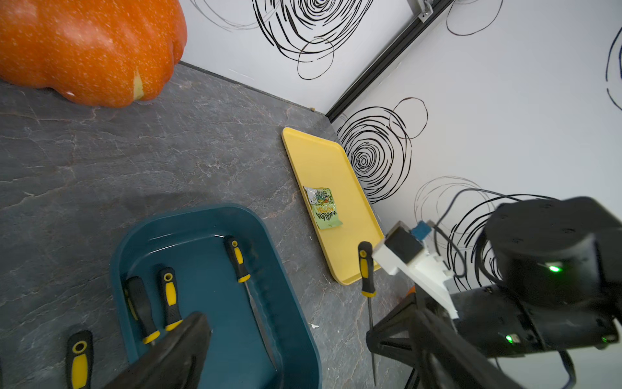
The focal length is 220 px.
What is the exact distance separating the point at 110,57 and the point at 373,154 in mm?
703

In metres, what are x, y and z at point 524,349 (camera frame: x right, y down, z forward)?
(0.185, 0.123, 0.185)

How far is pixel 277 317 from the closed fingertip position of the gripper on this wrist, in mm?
229

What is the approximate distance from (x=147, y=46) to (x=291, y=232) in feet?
1.06

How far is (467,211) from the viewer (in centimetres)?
60.7

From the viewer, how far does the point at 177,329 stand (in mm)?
79

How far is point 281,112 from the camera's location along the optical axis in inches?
23.63

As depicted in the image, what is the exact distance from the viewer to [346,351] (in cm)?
37.7

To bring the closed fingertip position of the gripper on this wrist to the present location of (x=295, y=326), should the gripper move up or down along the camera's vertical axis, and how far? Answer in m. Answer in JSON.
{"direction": "down", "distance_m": 0.105}

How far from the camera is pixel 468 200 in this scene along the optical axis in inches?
23.85

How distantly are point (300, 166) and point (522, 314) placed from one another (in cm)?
43.7

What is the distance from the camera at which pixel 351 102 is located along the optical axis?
80.7cm

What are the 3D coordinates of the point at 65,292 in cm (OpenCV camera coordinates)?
(-22.3, 8.2, 19.9)

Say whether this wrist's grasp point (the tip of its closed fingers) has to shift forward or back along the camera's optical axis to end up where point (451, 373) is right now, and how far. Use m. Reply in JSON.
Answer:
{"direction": "back", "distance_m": 0.023}

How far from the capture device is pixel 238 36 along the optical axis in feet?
1.58

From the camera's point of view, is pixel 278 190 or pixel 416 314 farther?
pixel 278 190

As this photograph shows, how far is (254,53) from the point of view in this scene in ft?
1.73

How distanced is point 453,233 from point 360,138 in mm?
418

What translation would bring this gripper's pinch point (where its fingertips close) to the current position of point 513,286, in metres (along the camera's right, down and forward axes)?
(0.167, 0.018, 0.081)

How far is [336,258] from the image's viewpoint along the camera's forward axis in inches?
18.31

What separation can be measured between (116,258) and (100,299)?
0.225 ft

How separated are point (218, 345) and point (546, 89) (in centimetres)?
80.1

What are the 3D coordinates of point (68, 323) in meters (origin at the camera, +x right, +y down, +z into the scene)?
(-0.213, 0.104, 0.192)

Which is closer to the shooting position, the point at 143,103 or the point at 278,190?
the point at 143,103

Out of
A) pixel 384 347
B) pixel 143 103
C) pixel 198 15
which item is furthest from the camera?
pixel 198 15

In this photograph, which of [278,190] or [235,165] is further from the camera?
[278,190]

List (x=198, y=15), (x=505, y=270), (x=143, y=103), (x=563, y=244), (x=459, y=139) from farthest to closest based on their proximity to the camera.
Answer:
(x=459, y=139) → (x=198, y=15) → (x=143, y=103) → (x=505, y=270) → (x=563, y=244)
